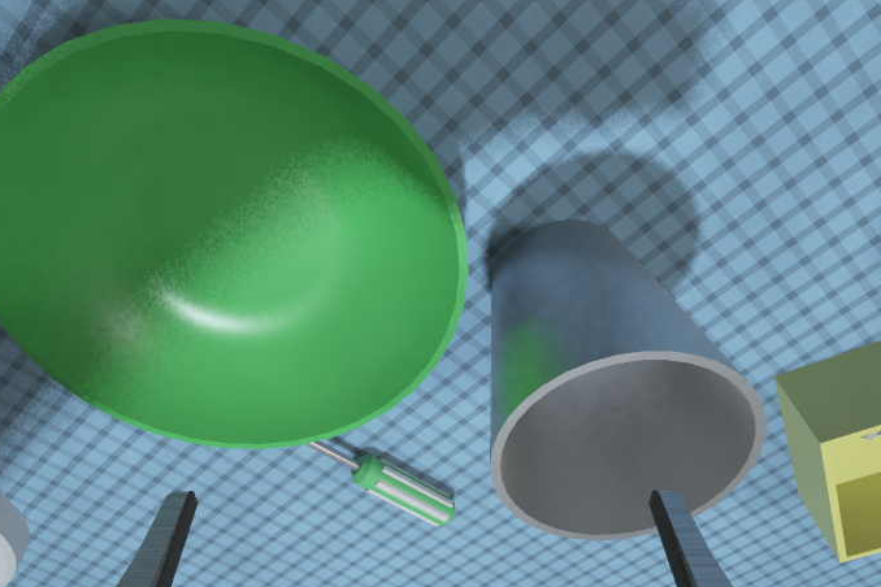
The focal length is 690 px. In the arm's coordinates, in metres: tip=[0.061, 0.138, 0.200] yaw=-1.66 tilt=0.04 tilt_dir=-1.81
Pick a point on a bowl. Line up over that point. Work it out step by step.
Bowl: pixel (213, 234)
Spot straight below the gripper: (407, 211)
Gap right in the picture: about -0.072 m
Gap up in the picture: about -0.013 m
Picture right, in the arm's axes = (cos(yaw), sin(yaw)) = (cos(-1.66), sin(-1.66)) = (-0.089, -0.996)
Picture up, in the arm's axes = (-sin(yaw), cos(yaw)) = (0.996, -0.089)
Move = gap right * picture right + gap up * picture up = -0.072 * (-0.089, -0.996) + (-0.013) * (0.996, -0.089) = (-0.007, 0.073) m
Goal = tip + move = (0.061, 0.138) + (-0.007, 0.073) = (0.054, 0.211) m
Distance to move = sqrt((-0.007)^2 + 0.073^2) = 0.073 m
Lined up before the move (within 0.02 m)? 0.073 >= 0.02, so no
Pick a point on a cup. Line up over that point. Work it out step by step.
Cup: pixel (613, 412)
Spot straight below the gripper: (407, 211)
Gap right in the picture: about 0.076 m
Gap up in the picture: about -0.069 m
Picture right, in the arm's axes = (cos(yaw), sin(yaw)) = (cos(-1.66), sin(-1.66)) = (-0.089, -0.996)
Picture up, in the arm's axes = (-sin(yaw), cos(yaw)) = (0.996, -0.089)
Move = gap right * picture right + gap up * picture up = 0.076 * (-0.089, -0.996) + (-0.069) * (0.996, -0.089) = (-0.075, -0.070) m
Goal = tip + move = (0.061, 0.138) + (-0.075, -0.070) = (-0.014, 0.068) m
Distance to move = sqrt((-0.075)^2 + (-0.070)^2) = 0.103 m
Lined up before the move (within 0.02 m)? 0.103 >= 0.02, so no
